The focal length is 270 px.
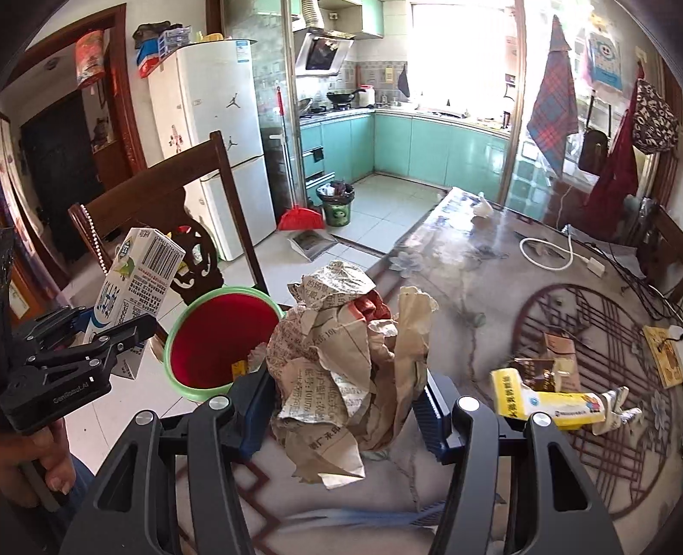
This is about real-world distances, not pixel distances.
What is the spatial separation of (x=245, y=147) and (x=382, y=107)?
5.957 feet

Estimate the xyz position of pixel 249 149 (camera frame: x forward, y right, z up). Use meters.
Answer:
(1.467, -0.578, 0.813)

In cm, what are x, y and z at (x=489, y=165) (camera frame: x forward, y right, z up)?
(204.8, 139.0, 107.1)

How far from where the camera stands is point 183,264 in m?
0.570

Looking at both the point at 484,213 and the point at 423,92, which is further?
the point at 423,92

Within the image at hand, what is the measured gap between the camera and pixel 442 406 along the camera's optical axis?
74 millimetres

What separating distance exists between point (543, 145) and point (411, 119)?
1881mm

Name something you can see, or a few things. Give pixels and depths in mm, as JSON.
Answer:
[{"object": "red bin", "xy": [217, 337], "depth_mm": 532}]

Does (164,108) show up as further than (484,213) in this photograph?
Yes

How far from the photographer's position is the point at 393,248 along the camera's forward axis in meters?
0.457

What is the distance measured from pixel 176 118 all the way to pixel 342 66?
225.7cm

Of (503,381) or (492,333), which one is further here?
(492,333)

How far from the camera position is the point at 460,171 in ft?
7.459

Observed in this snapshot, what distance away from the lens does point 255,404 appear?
0.077 meters

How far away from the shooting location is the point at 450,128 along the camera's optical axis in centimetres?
206.8

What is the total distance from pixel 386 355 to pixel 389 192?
8.358 ft

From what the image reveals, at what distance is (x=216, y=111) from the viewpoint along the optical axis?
45.22 inches

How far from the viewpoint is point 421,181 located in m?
2.602
